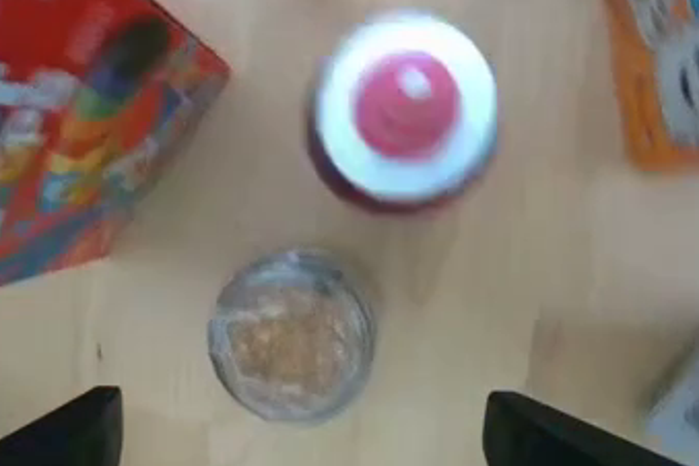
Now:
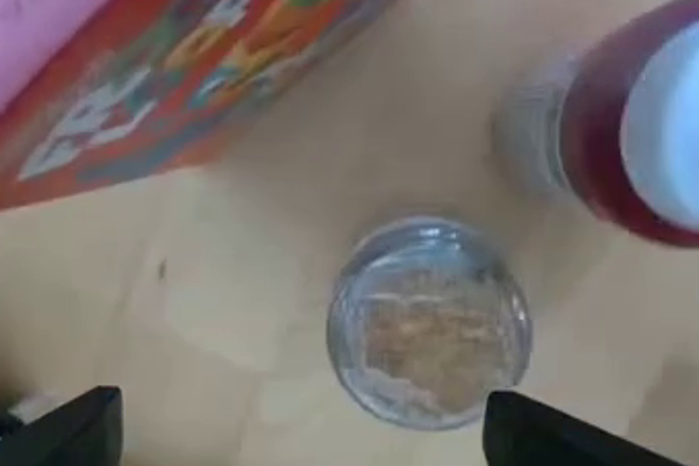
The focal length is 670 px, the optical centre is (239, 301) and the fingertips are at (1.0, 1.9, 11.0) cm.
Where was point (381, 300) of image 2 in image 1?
[237, 319]
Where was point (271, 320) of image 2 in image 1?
[198, 373]
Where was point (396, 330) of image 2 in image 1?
[258, 341]
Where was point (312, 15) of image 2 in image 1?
[118, 120]
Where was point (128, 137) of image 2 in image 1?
out of view
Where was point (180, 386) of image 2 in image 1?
[141, 450]
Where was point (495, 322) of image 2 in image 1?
[327, 311]
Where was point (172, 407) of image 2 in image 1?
out of view
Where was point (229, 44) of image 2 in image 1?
[44, 156]
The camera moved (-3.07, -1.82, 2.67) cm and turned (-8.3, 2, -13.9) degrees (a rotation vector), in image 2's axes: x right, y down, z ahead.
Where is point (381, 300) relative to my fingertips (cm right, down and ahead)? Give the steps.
Same point in image 1: (237, 319)
Lens distortion: small
Without the rotation = (237, 319) rotated by (8.3, -2, 13.9) degrees = (221, 219)
Shift in x = 221 - 381 = -160 px
Pixels from centre = 221 - 239 = -18 px
Depth = (focal length * move right - pixels from centre * move ahead) / shift = (670 * (-3.07) - (-18) * 2.67) / (-160) = (-2056.9 - (-48.06)) / (-160) = -2008.84 / (-160) = 12.6 cm
Right of the camera = (x - centre x) * depth / focal length = (381 - 239) * 12.6 / 670 = 2.7 cm
Down from the camera = (y - centre y) * depth / focal length = (300 - 301) * 12.6 / 670 = 0.0 cm
From the fingertips = (right, down, depth) - fingertips = (2.7, 0.0, 12.6) - (1.0, 1.9, 11.0) = (1.7, -1.9, 1.6) cm
Between the fingers? no
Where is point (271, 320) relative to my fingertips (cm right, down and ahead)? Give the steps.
Same point in image 1: (198, 373)
Lens distortion: small
Without the rotation = (198, 373) rotated by (8.3, -2, 13.9) degrees = (170, 262)
Shift in x = 170 - 271 = -101 px
Pixels from centre = 170 - 239 = -69 px
Depth = (focal length * move right - pixels from centre * move ahead) / shift = (670 * (-3.07) - (-69) * 2.67) / (-101) = (-2056.9 - (-184.23)) / (-101) = -1872.67 / (-101) = 18.5 cm
Right of the camera = (x - centre x) * depth / focal length = (271 - 239) * 18.5 / 670 = 0.9 cm
Down from the camera = (y - centre y) * depth / focal length = (320 - 301) * 18.5 / 670 = 0.5 cm
From the fingertips = (right, down, depth) - fingertips = (0.9, 0.5, 18.5) - (1.0, 1.9, 11.0) = (-0.1, -1.4, 7.5) cm
Between the fingers? no
